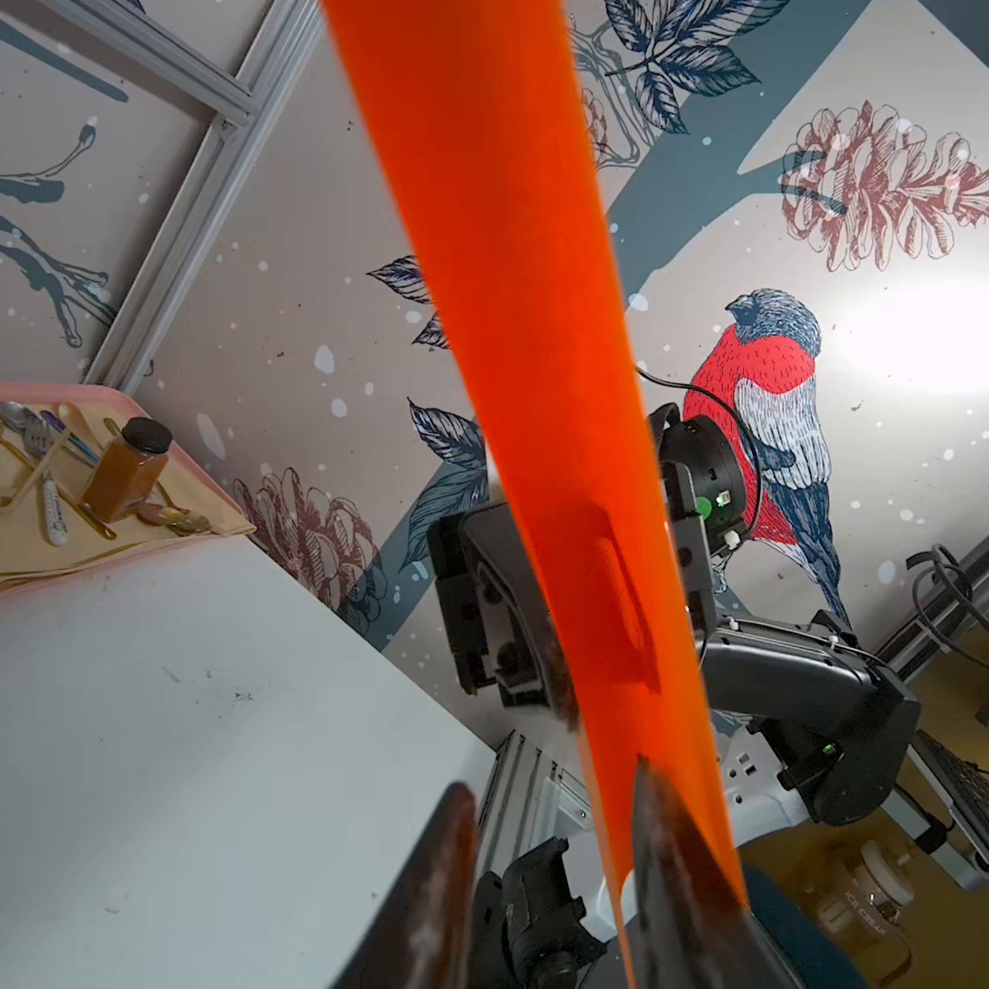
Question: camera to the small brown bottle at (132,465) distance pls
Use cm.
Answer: around 58.3 centimeters

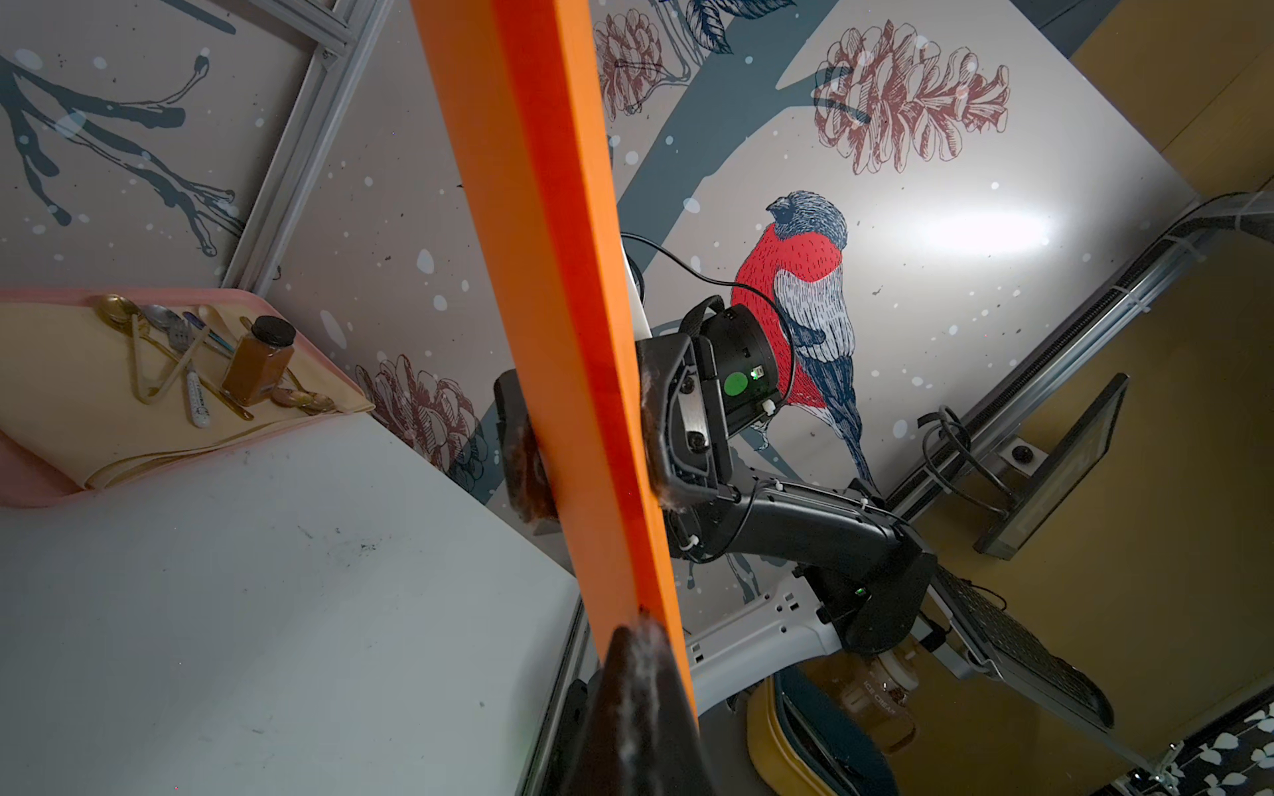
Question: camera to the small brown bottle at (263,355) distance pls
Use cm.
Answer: around 55.0 centimeters

